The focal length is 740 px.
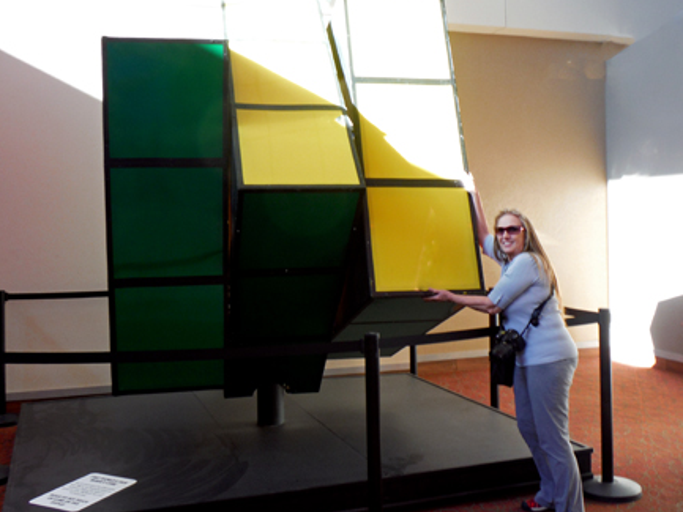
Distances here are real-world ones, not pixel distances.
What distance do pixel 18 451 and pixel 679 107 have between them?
684 centimetres

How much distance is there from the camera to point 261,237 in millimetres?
3918

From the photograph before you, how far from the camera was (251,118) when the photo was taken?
4.01m

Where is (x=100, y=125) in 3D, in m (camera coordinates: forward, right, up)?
(6.64, -2.20, 1.19)

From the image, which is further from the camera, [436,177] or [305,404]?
[305,404]

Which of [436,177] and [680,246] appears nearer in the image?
[436,177]

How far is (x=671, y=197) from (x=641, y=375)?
6.12ft

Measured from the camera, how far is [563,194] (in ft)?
28.0

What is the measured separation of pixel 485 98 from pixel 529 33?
0.89 meters

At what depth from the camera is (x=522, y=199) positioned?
8357 mm

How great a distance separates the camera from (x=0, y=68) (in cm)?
639

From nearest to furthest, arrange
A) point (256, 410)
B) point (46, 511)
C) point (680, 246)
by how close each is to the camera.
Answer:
point (46, 511) < point (256, 410) < point (680, 246)

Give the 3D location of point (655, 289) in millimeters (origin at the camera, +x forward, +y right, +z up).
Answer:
(8108, 3353, -347)

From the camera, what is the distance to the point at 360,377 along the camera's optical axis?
6.88 metres

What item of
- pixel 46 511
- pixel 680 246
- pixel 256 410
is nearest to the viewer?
pixel 46 511

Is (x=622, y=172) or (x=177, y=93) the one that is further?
(x=622, y=172)

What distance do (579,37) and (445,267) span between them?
5302mm

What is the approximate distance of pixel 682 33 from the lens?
7605mm

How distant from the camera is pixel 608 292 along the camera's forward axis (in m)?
8.74

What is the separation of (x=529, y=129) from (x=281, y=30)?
15.4ft

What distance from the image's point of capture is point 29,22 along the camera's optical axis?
6441 millimetres

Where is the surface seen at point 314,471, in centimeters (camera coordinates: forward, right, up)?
(435, -16, -124)

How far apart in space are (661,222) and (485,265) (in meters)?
1.88
